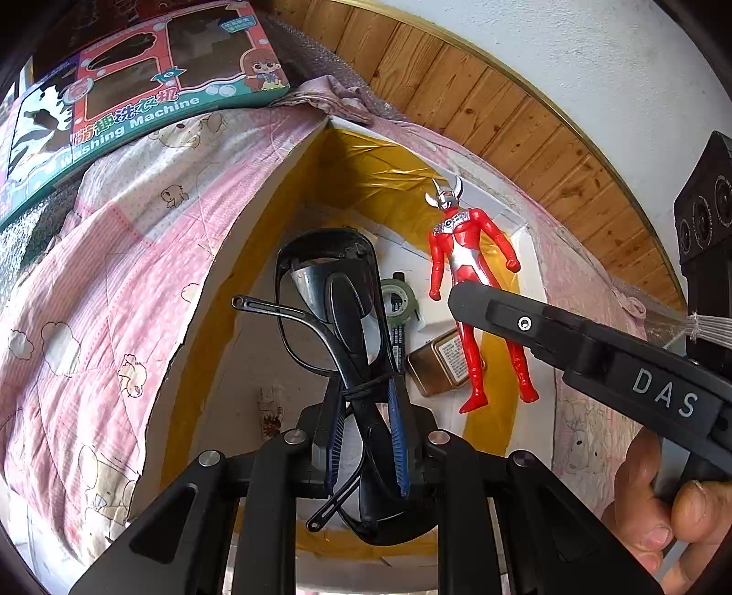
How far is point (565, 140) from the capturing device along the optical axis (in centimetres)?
38.9

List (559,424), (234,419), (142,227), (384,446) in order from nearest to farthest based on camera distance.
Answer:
(384,446), (234,419), (142,227), (559,424)

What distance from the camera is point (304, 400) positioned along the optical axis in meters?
0.221

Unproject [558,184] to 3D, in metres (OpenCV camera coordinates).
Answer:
(0.436, -0.285, 0.479)

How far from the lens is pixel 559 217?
1.789 feet

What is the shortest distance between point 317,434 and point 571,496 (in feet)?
0.257

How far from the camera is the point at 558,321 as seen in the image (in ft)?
0.255

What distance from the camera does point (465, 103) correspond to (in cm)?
41.6

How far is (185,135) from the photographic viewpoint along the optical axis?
9.37 inches

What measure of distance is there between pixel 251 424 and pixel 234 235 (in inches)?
5.74

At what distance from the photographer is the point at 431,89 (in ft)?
1.358

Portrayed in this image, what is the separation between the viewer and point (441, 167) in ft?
0.742

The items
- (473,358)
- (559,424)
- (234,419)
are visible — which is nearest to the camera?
(473,358)

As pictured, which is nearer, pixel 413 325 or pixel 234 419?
pixel 234 419

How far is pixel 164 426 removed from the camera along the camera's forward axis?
3.92 inches

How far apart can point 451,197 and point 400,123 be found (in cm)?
47.3

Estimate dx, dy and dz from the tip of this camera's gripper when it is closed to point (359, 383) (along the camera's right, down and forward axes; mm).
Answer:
(-2, -6, -20)

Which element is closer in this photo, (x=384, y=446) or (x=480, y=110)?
(x=384, y=446)

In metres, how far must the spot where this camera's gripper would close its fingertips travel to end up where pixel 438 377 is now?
0.121

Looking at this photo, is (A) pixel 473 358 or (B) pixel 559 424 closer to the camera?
(A) pixel 473 358

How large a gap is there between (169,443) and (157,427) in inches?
1.06

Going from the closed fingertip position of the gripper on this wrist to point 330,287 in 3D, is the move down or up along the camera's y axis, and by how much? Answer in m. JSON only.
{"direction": "up", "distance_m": 0.045}

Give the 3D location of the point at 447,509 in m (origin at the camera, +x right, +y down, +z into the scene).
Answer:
(0.019, 0.047, 0.053)

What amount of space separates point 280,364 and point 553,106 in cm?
63.3

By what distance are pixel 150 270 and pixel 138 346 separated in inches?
2.98

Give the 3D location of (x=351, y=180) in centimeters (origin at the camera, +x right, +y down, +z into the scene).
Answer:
(-1.5, -12.9, 25.8)

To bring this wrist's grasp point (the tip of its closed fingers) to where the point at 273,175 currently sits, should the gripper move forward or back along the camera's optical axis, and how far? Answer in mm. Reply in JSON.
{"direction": "forward", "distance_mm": 25}
